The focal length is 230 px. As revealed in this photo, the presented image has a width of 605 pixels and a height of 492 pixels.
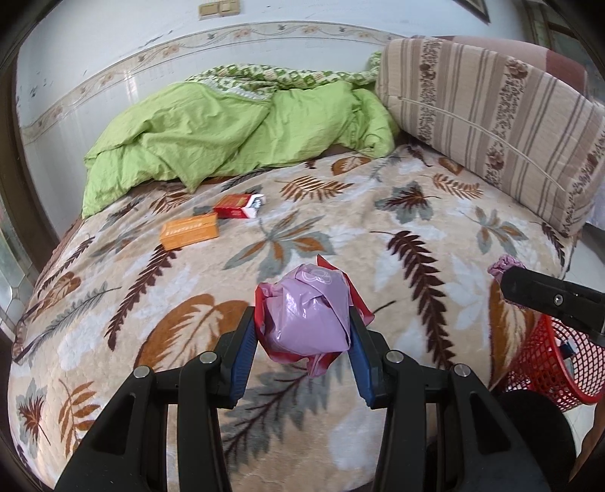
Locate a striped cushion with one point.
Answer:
[492,114]

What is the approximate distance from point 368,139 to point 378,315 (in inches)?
23.23

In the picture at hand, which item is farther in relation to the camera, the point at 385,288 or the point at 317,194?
the point at 317,194

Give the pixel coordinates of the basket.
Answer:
[548, 363]

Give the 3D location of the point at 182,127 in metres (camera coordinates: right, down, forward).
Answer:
(-0.320, -0.333, 0.496)

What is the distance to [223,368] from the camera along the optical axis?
72mm

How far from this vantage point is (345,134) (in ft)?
2.277

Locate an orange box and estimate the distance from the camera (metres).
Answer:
(189,231), 0.347 metres

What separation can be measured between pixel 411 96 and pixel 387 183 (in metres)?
0.374

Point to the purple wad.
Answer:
(501, 265)

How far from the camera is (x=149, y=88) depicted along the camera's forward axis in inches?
23.70

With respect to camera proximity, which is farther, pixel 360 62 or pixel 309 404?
pixel 360 62

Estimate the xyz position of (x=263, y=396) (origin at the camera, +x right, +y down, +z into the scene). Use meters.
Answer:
(-0.032, 0.119, 0.164)

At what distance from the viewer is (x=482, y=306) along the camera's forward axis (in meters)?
0.199

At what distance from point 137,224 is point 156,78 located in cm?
67.5

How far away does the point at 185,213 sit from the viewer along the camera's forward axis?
17.27 inches

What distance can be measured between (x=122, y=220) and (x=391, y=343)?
0.632 m

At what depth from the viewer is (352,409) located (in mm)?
152

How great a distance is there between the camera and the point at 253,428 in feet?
0.465

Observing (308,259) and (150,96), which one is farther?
(150,96)

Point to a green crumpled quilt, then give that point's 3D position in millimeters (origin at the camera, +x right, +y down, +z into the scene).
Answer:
(227, 129), at (-205, -339, 555)

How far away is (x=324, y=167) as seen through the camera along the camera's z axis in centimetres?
58.9
